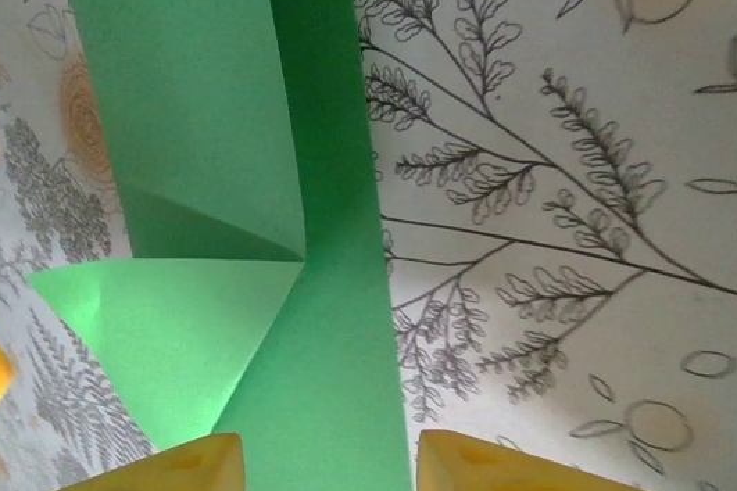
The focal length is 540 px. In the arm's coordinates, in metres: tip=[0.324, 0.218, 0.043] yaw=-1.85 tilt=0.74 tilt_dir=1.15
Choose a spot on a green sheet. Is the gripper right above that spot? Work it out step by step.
Green sheet: at (244, 319)
Where the gripper would land: (427, 381)
Gap right in the picture ≈ -0.046 m
Gap up in the picture ≈ 0.004 m
Picture right, in the arm's axes = (cos(yaw), sin(yaw)) = (cos(-1.85), sin(-1.85)) = (-0.276, -0.961)
Picture up, in the arm's axes = (-sin(yaw), cos(yaw)) = (0.961, -0.276)
Move = gap right · picture right + gap up · picture up = -0.046 · (-0.276, -0.961) + 0.004 · (0.961, -0.276) = (0.017, 0.043) m
Goal = tip + move = (0.324, 0.218) + (0.017, 0.043) = (0.341, 0.261) m
Length of the move = √(0.017² + 0.043²) = 0.046 m
Lined up (within 0.02 m)? 0.046 ≥ 0.02, so no
